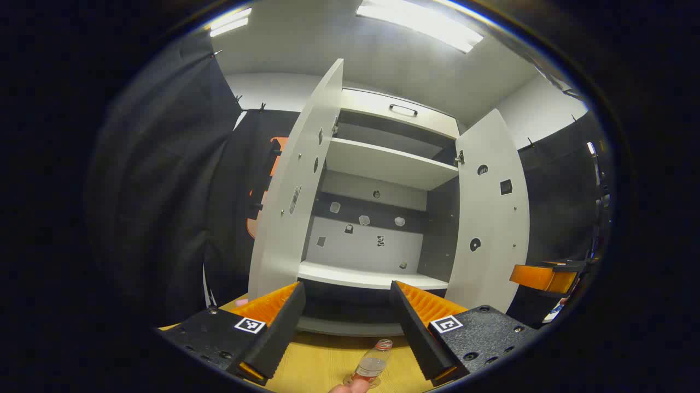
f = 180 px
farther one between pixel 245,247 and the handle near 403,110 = pixel 245,247
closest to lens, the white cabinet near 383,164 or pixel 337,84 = pixel 337,84
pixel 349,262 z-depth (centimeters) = 67.5
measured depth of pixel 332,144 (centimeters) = 54.4
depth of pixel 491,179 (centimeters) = 36.0
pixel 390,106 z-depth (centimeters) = 56.1
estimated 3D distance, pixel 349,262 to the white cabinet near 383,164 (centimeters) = 46.3
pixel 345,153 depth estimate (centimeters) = 58.7
